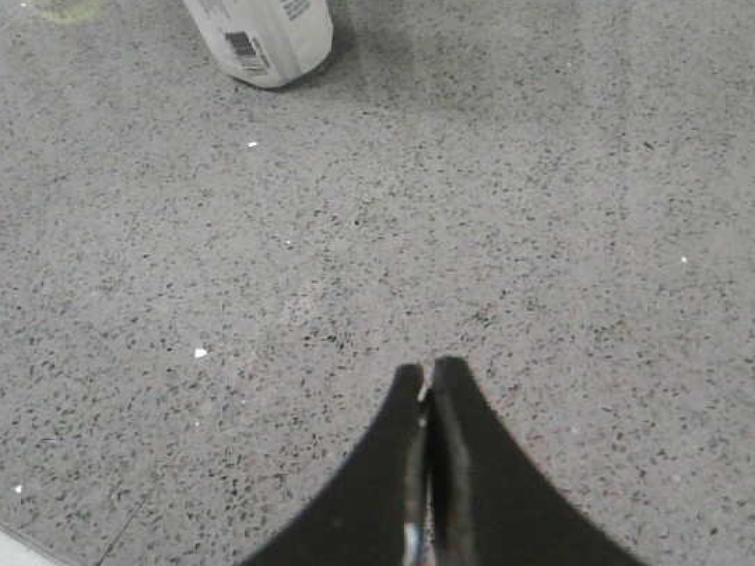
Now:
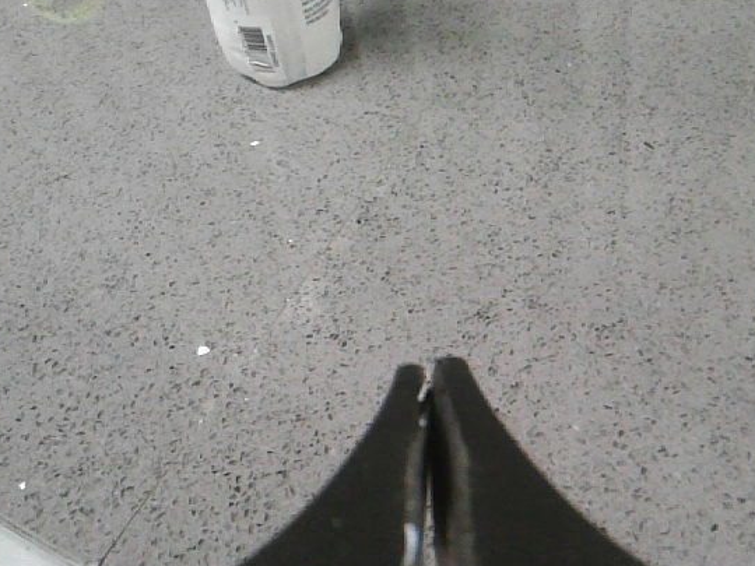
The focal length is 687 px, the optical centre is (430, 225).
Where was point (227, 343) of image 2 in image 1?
[224, 345]
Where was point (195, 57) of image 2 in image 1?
[193, 58]
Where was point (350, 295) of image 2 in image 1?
[347, 297]
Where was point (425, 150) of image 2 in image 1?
[424, 150]
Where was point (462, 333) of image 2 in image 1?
[460, 335]
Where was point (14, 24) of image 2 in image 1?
[12, 24]
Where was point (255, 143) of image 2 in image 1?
[253, 144]
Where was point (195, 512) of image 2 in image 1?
[191, 515]
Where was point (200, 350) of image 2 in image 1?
[197, 352]
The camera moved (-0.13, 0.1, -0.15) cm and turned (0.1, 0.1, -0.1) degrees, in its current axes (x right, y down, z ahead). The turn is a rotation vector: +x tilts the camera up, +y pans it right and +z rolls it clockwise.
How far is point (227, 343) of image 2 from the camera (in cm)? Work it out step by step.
Match in image 1: (224, 345)
Lens distortion: small
With the camera's turn undone = (224, 345) rotated by (-0.1, -0.1, 0.1) degrees = (222, 346)
Parallax in x = 222 - 227 = -5 px, too small to triangulate
Depth by eye ≈ 29.3 cm
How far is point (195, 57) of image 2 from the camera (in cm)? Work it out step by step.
Match in image 1: (193, 58)
Lens distortion: small
With the camera's turn undone = (193, 58) rotated by (-0.1, -0.1, 0.1) degrees = (192, 59)
Parallax in x = 192 - 195 = -3 px, too small to triangulate
Depth by eye ≈ 44.4 cm
